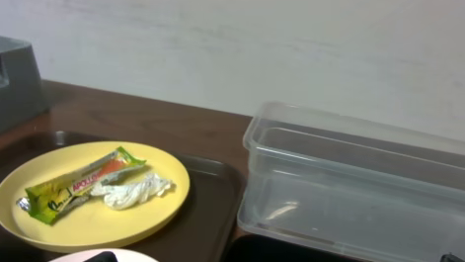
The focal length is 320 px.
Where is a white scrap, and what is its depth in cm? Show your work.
Position in the image: (132, 193)
Opposite edges: (104, 197), (173, 183)
Apparent size = sqrt((173 - 104)^2 + (197 - 183)^2) = 70 px
Physical size: about 7.5 cm
Distance from the camera = focal length * physical size / apparent size = 320 * 7.5 / 70 = 34.3 cm
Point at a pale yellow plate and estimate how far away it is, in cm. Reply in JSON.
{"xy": [95, 226], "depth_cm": 31.5}
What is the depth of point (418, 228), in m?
0.326
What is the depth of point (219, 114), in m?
0.609
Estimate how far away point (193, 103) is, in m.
0.624
